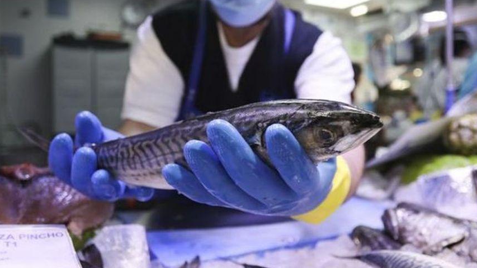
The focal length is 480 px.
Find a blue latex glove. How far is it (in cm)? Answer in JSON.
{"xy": [252, 173], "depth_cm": 55.4}
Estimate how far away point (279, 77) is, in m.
1.038
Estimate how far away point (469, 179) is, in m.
0.980
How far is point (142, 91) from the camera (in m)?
1.023
